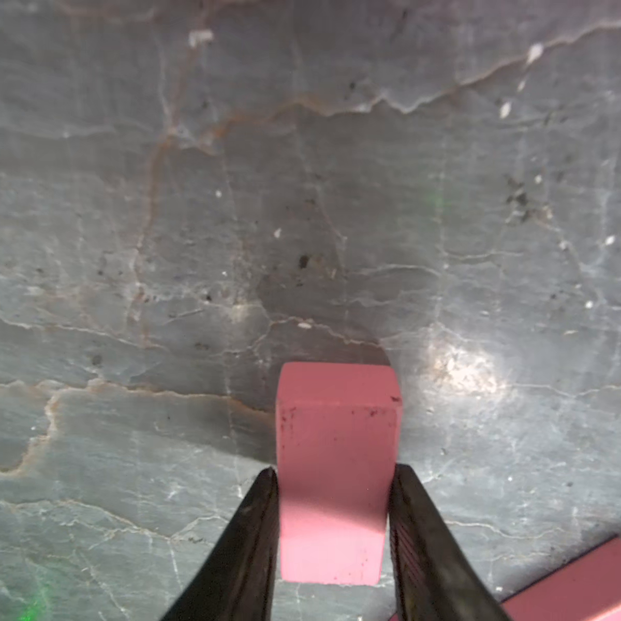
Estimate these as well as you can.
A ruler laid along the pink block located at (x=337, y=402) would read about 6 cm.
The pink block located at (x=337, y=402) is approximately 3 cm in width.
Measured from the camera, the pink block located at (x=337, y=402) is 8 cm away.
